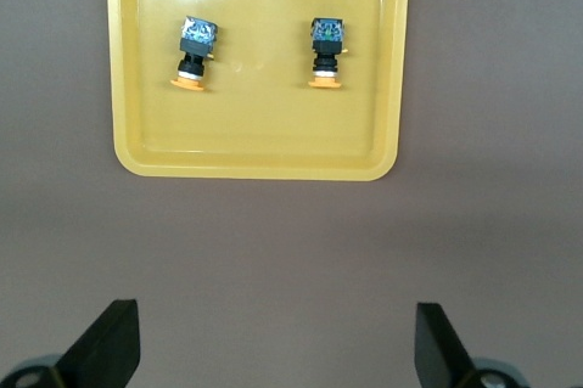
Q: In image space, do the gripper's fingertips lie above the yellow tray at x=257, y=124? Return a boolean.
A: false
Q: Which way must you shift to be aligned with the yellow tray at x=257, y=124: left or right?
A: left
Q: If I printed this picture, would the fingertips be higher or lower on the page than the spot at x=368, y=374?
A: higher
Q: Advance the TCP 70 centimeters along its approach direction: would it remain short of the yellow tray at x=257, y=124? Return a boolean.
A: false
